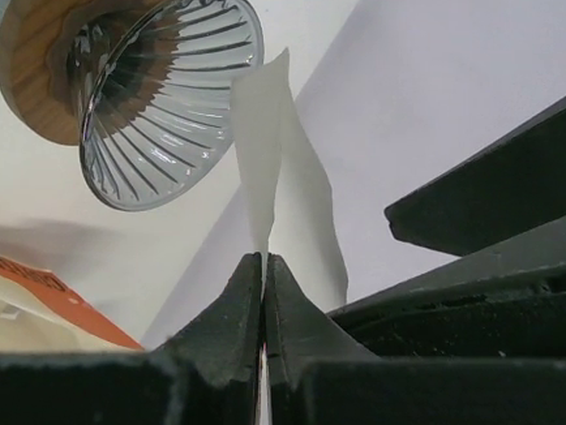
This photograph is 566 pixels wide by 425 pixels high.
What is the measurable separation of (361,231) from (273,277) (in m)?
0.558

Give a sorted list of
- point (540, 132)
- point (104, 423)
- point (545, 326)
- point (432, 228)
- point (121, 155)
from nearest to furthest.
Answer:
point (104, 423) < point (545, 326) < point (540, 132) < point (432, 228) < point (121, 155)

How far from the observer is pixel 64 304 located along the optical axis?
41.7 cm

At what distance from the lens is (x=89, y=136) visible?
194mm

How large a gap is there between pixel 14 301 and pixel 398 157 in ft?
1.559

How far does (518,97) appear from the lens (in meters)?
0.627

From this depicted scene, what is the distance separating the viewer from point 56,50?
0.221 m

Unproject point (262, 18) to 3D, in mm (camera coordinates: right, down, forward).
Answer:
(-21, -201, 524)

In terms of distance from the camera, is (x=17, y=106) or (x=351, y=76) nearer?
(x=17, y=106)

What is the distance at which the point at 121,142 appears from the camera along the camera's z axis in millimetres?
261

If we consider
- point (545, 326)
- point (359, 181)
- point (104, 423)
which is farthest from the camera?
point (359, 181)

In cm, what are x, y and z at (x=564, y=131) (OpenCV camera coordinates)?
(8.0, -2.3, 14.7)

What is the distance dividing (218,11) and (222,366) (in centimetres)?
19.2

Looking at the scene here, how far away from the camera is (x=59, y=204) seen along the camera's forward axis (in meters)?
0.436

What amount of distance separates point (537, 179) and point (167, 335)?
64.9cm

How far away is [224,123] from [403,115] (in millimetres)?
442

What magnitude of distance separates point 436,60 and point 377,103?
9.1 cm

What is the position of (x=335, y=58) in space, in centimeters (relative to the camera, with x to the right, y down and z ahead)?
(7.3, -21.3, 70.2)

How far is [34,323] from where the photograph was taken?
46.2cm

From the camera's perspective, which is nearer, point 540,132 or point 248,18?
point 540,132

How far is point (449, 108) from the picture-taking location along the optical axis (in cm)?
65.0

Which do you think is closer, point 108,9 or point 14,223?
point 108,9

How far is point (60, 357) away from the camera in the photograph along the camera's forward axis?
3.4 centimetres
